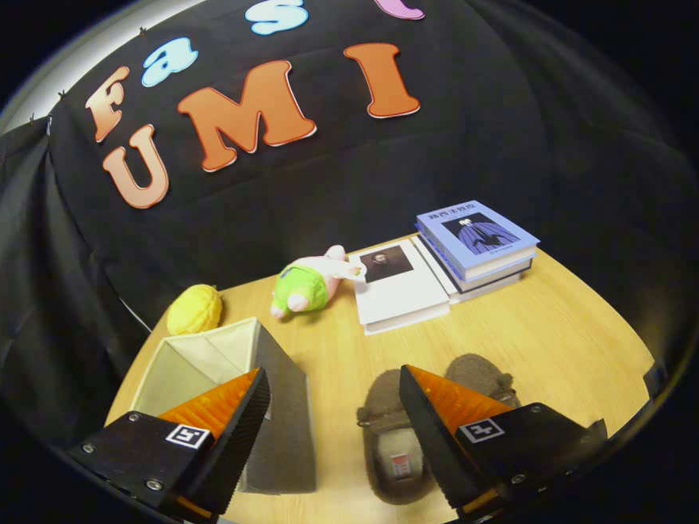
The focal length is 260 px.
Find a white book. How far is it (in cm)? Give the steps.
Location: (397, 284)
Edge pixels: (355, 296), (434, 272)
Size in pixels = sqrt((434 - 355)**2 + (296 - 272)**2) = 83 px
Real size ~ 16.3 cm
Depth = focal length * real size / size in pixels = 260 * 16.3 / 83 = 51.1 cm
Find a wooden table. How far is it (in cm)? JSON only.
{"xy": [531, 341], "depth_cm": 28.8}
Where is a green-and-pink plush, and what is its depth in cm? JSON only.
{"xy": [308, 282], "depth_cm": 48.7}
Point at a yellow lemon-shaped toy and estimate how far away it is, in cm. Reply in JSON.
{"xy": [195, 308], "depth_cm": 57.8}
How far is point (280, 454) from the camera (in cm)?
18.8
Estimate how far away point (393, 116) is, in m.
0.614
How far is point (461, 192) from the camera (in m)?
0.730
